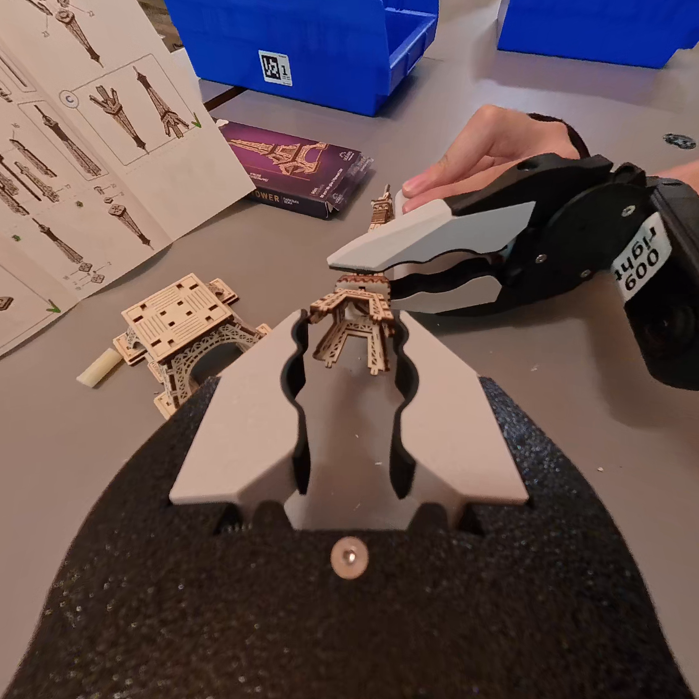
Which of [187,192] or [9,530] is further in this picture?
[187,192]

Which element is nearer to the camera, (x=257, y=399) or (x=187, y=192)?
(x=257, y=399)

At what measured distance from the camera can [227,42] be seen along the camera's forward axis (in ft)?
1.22

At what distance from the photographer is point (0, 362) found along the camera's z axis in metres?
0.20

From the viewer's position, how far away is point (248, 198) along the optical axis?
11.56 inches

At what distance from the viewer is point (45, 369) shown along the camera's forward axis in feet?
0.66

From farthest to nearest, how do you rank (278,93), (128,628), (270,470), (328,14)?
(278,93) → (328,14) → (270,470) → (128,628)

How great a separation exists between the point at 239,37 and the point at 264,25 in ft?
0.14

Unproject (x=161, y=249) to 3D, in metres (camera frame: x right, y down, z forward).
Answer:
(-0.155, -0.082, 0.252)

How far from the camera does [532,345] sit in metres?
0.22

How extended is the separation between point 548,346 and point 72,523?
0.991ft

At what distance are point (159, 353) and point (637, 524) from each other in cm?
27.0

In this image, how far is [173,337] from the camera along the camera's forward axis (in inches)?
6.78

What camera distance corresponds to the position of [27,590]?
0.14 m

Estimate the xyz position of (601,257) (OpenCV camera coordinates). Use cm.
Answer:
(14.5, -5.3, 17.5)

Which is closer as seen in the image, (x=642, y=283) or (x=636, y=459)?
(x=642, y=283)

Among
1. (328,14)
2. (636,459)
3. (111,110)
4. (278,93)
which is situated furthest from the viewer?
(278,93)

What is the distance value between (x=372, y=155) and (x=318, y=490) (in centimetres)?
33.8

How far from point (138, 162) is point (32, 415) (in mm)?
193

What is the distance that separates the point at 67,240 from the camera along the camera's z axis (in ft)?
0.70

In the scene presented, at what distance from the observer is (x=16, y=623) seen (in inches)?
5.50

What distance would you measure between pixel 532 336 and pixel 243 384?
0.685ft

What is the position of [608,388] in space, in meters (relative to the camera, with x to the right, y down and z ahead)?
(0.169, 0.025, 0.201)
